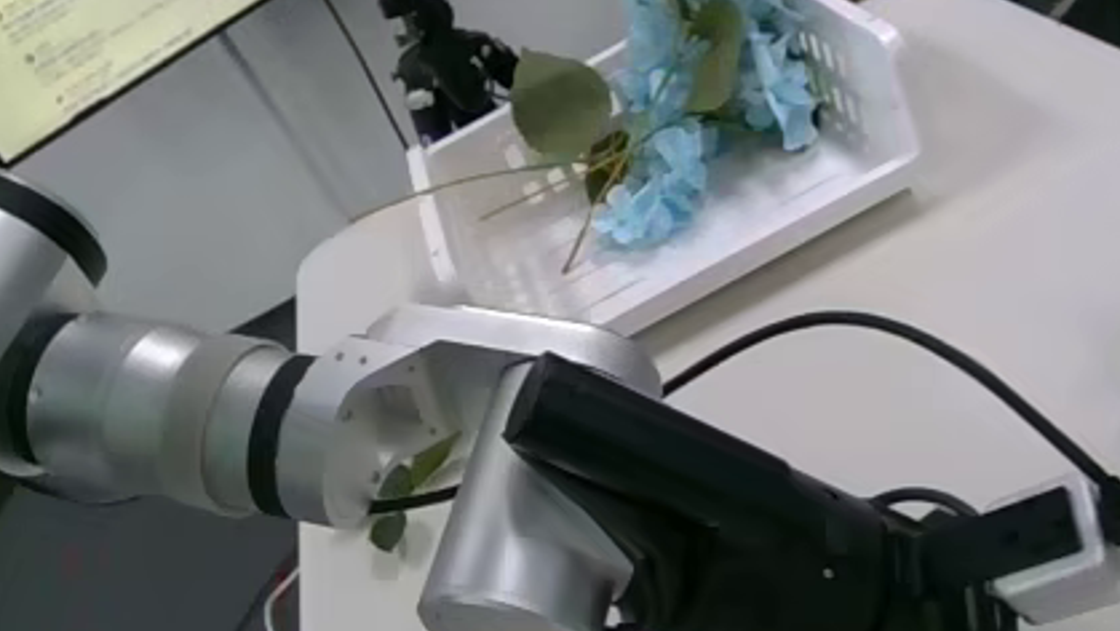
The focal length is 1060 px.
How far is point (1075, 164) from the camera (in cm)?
72.6
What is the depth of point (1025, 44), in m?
0.870
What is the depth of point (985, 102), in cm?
83.2
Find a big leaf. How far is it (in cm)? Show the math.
Location: (551, 105)
Endpoints: (511, 98), (610, 118)
Apparent size = sqrt((610 - 511)^2 + (118 - 98)^2) = 101 px
Physical size ≈ 9.0 cm
Distance from the camera = focal length * physical size / apparent size = 1060 * 9.0 / 101 = 94.5 cm
